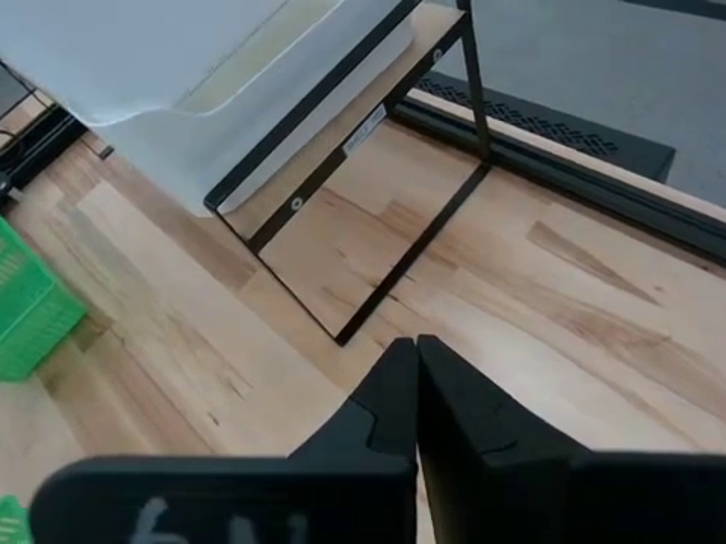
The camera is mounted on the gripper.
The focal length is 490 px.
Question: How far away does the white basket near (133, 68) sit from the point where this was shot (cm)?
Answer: 22.7 centimeters

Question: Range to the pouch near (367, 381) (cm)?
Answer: Not in the image

